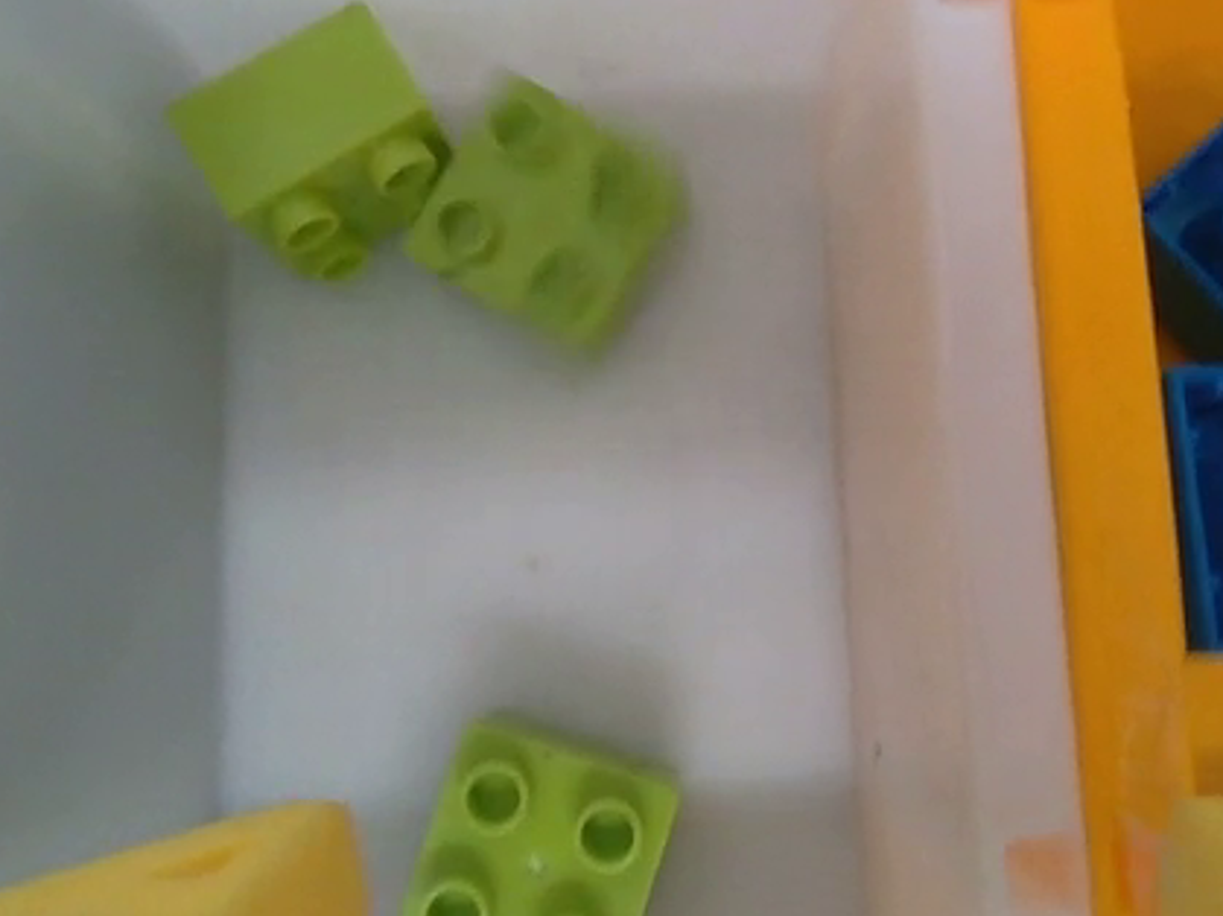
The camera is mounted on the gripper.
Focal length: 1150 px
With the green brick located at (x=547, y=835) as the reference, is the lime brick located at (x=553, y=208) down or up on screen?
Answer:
up
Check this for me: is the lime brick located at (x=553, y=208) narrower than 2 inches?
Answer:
yes
